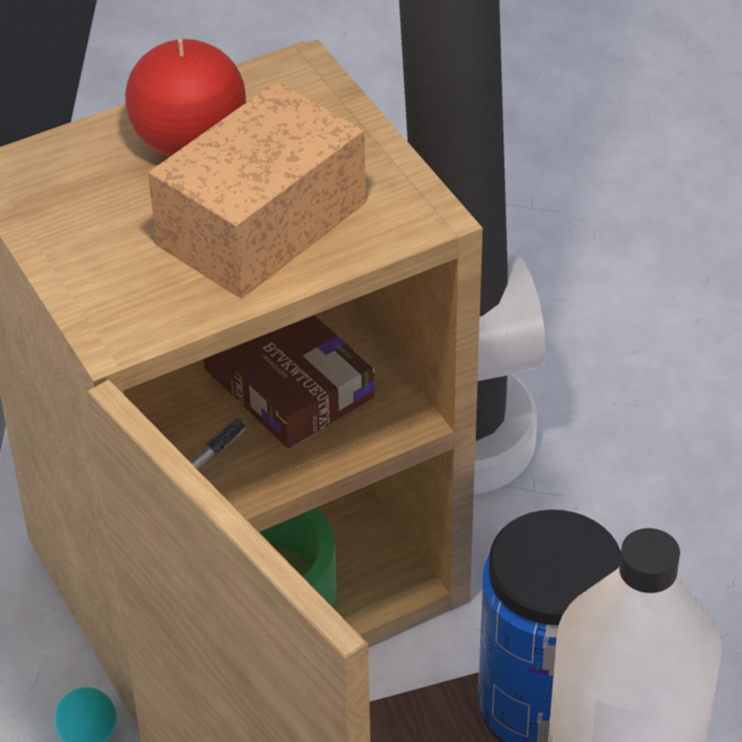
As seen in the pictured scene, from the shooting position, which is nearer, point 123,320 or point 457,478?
point 123,320

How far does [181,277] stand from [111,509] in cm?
13.4

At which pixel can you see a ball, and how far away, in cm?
(85,716), 139.2 cm

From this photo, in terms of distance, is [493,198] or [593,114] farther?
[593,114]

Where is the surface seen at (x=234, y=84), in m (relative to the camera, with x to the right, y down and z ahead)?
(-0.078, -0.164, 1.260)

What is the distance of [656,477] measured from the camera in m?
1.571

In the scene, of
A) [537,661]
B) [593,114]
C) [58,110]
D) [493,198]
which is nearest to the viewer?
[537,661]

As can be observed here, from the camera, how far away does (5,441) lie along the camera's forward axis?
5.257 ft

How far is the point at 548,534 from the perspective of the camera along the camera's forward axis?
1.340m

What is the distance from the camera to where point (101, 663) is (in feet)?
4.788

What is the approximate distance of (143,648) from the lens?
130.0 centimetres

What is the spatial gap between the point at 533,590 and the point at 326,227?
0.254 m

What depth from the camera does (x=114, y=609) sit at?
134.8cm

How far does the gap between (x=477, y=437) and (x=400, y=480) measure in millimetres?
89

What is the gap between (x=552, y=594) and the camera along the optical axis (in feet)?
4.294

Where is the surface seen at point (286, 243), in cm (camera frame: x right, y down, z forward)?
(-4.7, -7.1, 121.6)

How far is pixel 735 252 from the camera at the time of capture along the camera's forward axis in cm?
173.0

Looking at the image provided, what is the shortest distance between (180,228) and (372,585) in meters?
0.368
